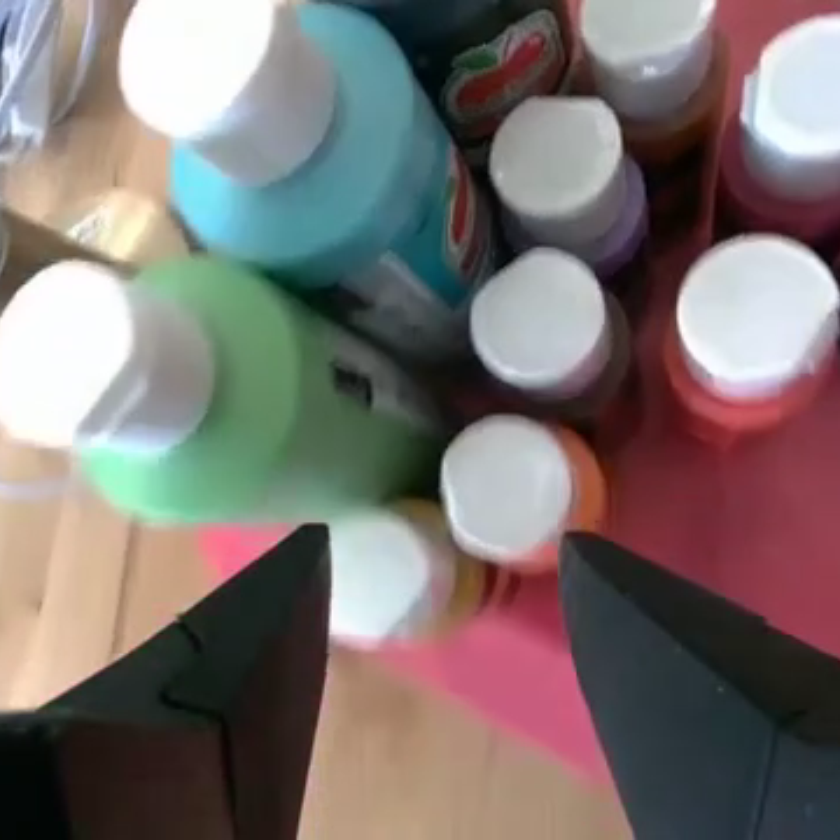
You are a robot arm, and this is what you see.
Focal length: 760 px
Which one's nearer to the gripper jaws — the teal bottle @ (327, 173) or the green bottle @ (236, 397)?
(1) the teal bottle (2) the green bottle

(2) the green bottle

